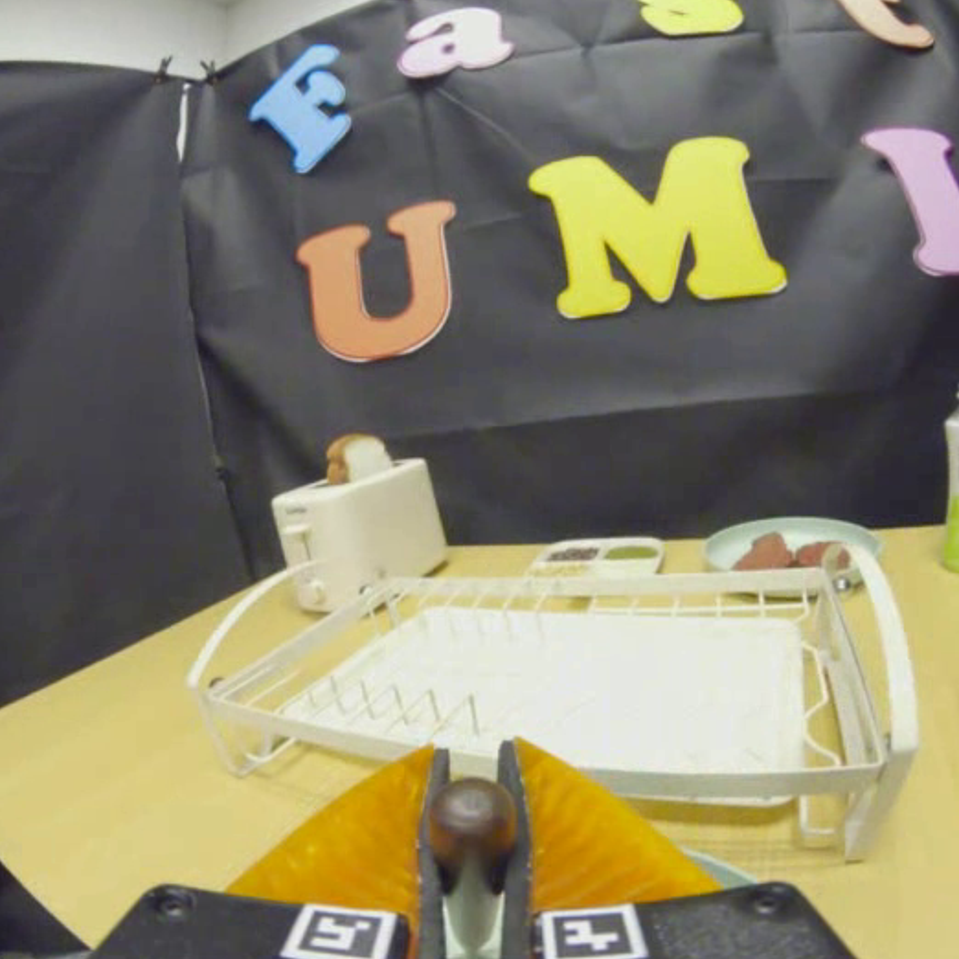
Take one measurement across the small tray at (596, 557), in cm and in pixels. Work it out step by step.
True size ≈ 16.8 cm
Edges: (539, 556), (662, 556)
Apparent size = 662 - 539 = 123 px
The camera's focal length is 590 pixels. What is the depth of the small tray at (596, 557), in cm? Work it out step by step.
Distance = focal length · true size / apparent size = 590 · 16.8 / 123 = 80.6 cm
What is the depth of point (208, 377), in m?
1.089
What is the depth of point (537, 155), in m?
0.770
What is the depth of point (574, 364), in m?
0.846
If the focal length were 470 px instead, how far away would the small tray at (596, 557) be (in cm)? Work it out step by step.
Distance = focal length · true size / apparent size = 470 · 16.8 / 123 = 64.2 cm
